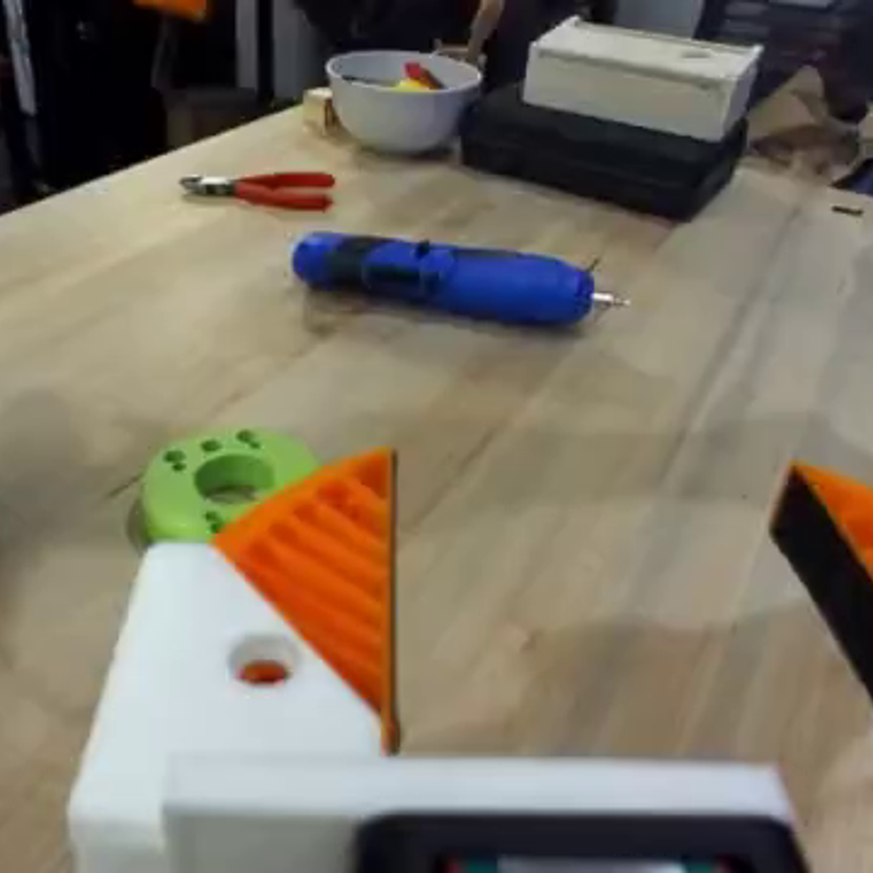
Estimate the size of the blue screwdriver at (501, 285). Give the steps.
Actual size: about 24.0 cm
Edges: (293, 256), (627, 303)
Size in pixels = sqrt((627 - 293)^2 + (303 - 256)^2) = 337 px
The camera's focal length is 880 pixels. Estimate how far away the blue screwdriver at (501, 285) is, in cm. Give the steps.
Depth = focal length * actual size / size in pixels = 880 * 24.0 / 337 = 62.7 cm
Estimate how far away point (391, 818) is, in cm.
10.0
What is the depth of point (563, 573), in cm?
41.0
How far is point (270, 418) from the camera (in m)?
0.50
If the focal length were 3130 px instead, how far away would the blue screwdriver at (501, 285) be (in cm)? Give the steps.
Depth = focal length * actual size / size in pixels = 3130 * 24.0 / 337 = 222.9 cm
